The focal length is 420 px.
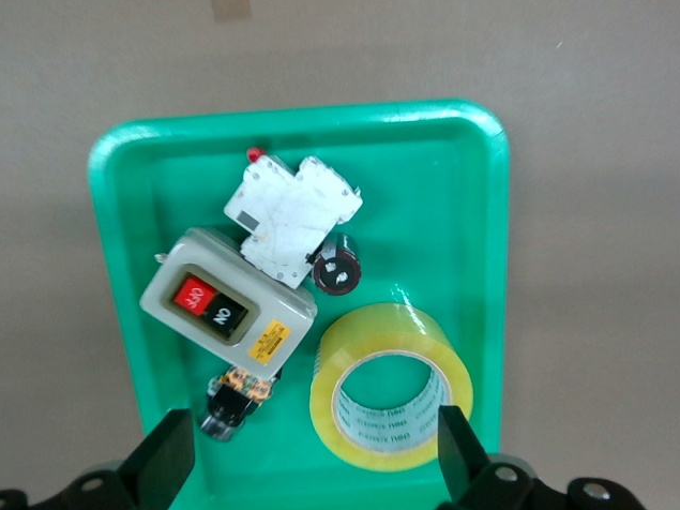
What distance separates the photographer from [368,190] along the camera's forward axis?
0.289 m

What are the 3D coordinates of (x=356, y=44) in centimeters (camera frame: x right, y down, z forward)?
(1.0, -13.5, 26.6)

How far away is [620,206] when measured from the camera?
0.298 meters

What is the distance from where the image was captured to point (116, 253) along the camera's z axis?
26.7 cm

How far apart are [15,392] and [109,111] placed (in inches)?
9.03

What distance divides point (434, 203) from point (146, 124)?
194 millimetres

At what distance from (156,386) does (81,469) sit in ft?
0.416

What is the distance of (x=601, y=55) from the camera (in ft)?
0.892

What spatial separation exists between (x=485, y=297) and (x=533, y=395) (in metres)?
0.117

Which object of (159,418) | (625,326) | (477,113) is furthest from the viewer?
(625,326)

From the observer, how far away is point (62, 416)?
1.072 feet

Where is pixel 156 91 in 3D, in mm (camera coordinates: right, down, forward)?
(-119, -106, 270)

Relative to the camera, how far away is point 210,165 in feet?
0.920

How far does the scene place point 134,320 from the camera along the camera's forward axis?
27.8 centimetres

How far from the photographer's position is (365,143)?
0.280m

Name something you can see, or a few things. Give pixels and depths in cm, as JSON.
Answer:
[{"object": "tape", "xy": [390, 386], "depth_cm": 33.1}, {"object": "grey switch box", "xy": [225, 298], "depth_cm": 25.3}, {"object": "small black cylinder", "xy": [335, 265], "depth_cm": 25.3}, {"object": "white breaker", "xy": [290, 218], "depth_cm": 26.0}]

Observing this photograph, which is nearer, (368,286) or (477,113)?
(477,113)

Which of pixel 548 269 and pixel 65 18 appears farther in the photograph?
pixel 548 269
